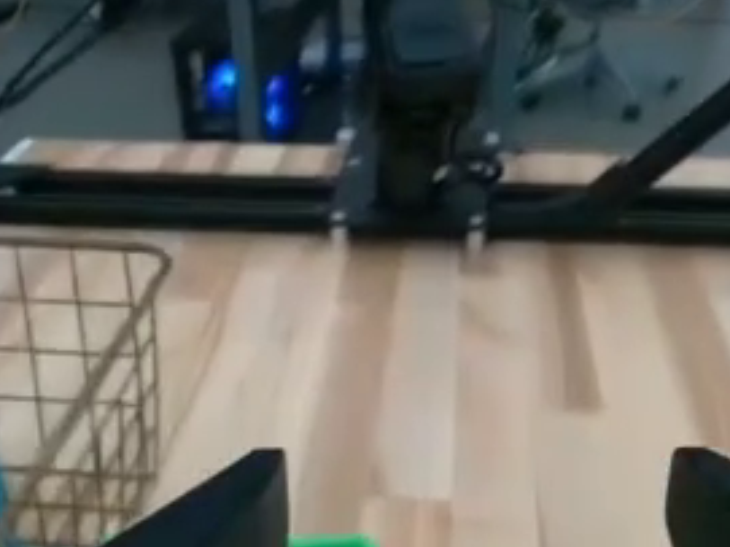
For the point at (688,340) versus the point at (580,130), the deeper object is the point at (580,130).
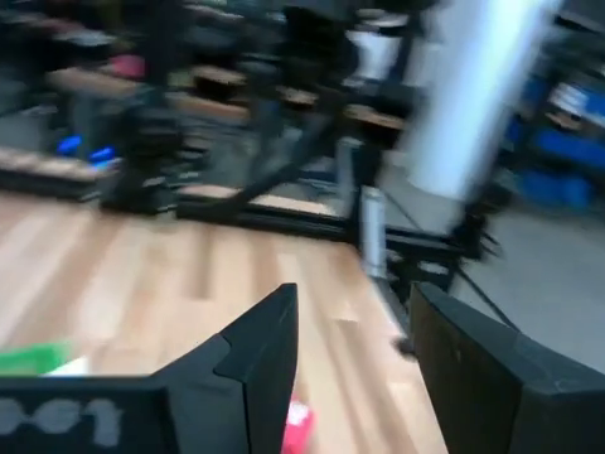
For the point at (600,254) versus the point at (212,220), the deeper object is the point at (600,254).
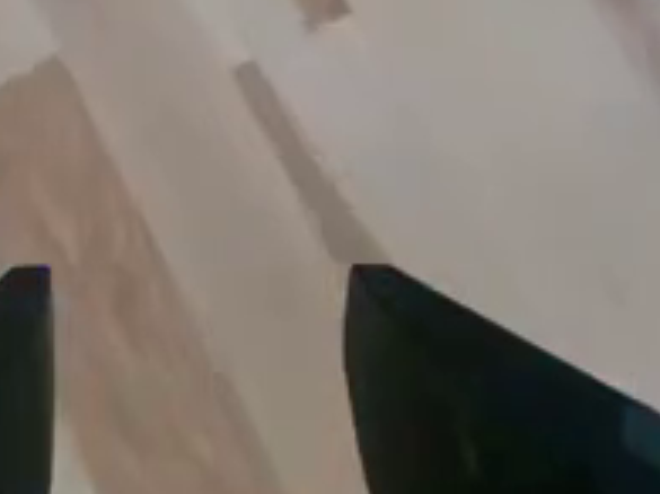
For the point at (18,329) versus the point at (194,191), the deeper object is the point at (194,191).
